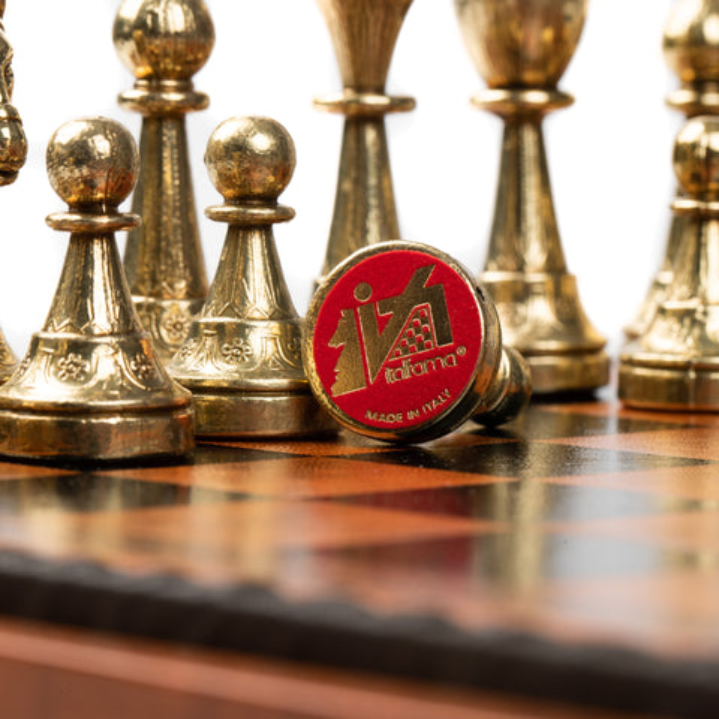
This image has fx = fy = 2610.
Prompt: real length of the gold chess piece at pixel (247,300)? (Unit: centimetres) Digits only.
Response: 4.2

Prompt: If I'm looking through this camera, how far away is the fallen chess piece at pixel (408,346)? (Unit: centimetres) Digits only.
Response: 33.5

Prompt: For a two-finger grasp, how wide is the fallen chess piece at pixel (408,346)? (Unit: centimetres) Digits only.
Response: 2.5

